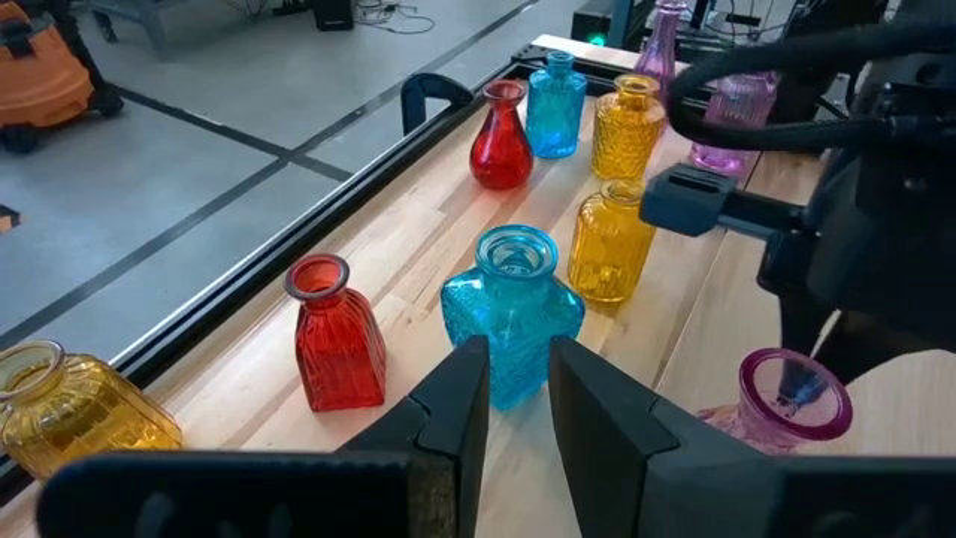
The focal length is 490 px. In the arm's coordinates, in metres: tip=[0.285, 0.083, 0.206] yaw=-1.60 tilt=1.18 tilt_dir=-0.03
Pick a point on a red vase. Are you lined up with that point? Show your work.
Red vase: at (339, 342)
Where the gripper would land if lowered vertically: below the picture
Offset right in the picture ≈ -0.099 m
Offset up in the picture ≈ 0.123 m
Picture right, in the arm's axes = (cos(yaw), sin(yaw)) = (cos(-1.60), sin(-1.60)) = (-0.029, -1.000)
Picture up, in the arm's axes = (-sin(yaw), cos(yaw)) = (1.000, -0.029)
Move = offset right * picture right + offset up * picture up = -0.099 * (-0.029, -1.000) + 0.123 * (1.000, -0.029) = (0.126, 0.095) m
Goal = tip + move = (0.285, 0.083) + (0.126, 0.095) = (0.411, 0.178) m
Length of the move = sqrt(0.126^2 + 0.095^2) = 0.158 m
Lined up (within 0.02 m)? 0.158 >= 0.02, so no
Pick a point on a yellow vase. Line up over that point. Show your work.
Yellow vase: at (613, 232)
Where the gripper would land if lowered vertically: below the picture
Offset right in the picture ≈ 0.087 m
Offset up in the picture ≈ 0.220 m
Picture right, in the arm's axes = (cos(yaw), sin(yaw)) = (cos(-1.60), sin(-1.60)) = (-0.029, -1.000)
Picture up, in the arm's axes = (-sin(yaw), cos(yaw)) = (1.000, -0.029)
Move = offset right * picture right + offset up * picture up = 0.087 * (-0.029, -1.000) + 0.220 * (1.000, -0.029) = (0.217, -0.093) m
Goal = tip + move = (0.285, 0.083) + (0.217, -0.093) = (0.502, -0.010) m
Length of the move = sqrt(0.217^2 + (-0.093)^2) = 0.236 m
Lined up already (within 0.02 m)? 0.236 >= 0.02, so no
